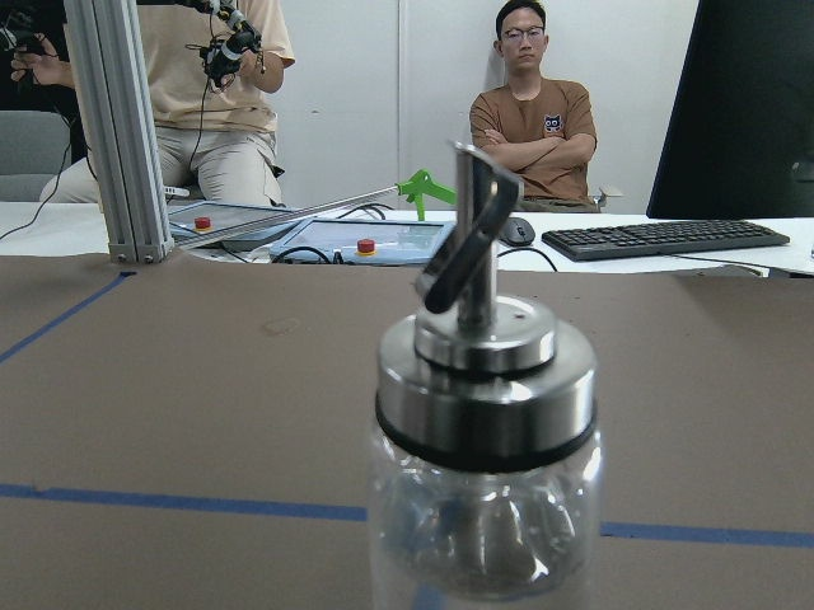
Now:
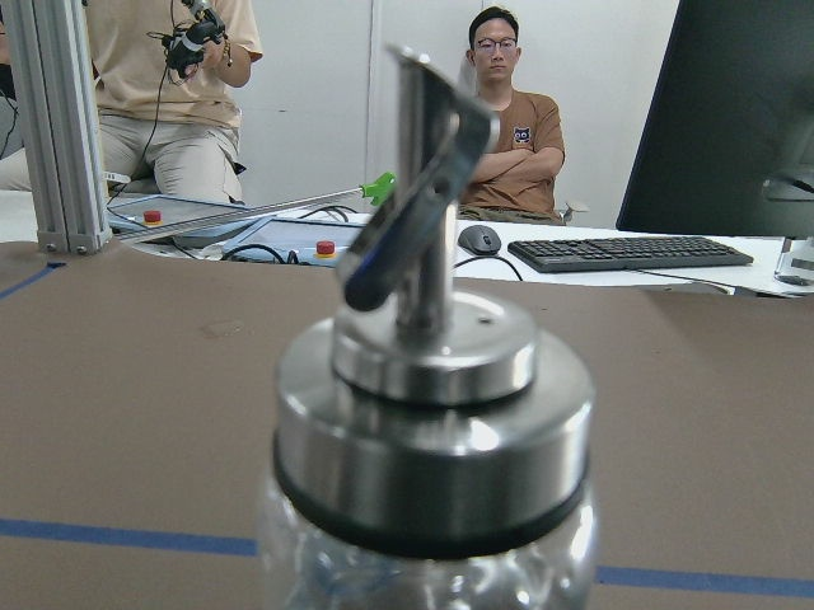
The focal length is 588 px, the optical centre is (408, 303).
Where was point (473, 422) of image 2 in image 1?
[513, 383]
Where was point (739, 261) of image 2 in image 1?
[775, 241]
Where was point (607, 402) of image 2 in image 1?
[637, 380]
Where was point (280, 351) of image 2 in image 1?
[335, 344]
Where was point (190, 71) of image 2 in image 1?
[226, 81]
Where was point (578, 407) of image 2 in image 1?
[585, 372]
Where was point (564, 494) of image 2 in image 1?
[577, 431]
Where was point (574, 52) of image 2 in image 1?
[602, 37]
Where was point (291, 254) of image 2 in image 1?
[337, 255]
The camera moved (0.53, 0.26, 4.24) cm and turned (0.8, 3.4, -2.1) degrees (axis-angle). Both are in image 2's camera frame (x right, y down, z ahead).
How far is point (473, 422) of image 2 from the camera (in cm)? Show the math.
Same point in image 1: (513, 383)
Lens distortion: small
Corrected for the turn = (513, 383) rotated by (-0.8, -3.4, 2.1) degrees = (474, 394)
Parallax in y = 394 - 422 = -28 px
Pixels from centre = 394 - 303 = 91 px
Depth = (focal length * move down - pixels from centre * move ahead) / parallax = (588 * 0.26 - 91 * 4.24) / (-28) = (152.88 - 385.84) / (-28) = -232.96 / (-28) = 8.3 cm
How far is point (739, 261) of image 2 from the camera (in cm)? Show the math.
Same point in image 1: (775, 241)
Lens distortion: small
Corrected for the turn = (775, 241) rotated by (-0.8, -3.4, 2.1) degrees = (730, 264)
Parallax in x = 730 - 739 = -9 px, too small to triangulate
Depth: about 110.6 cm
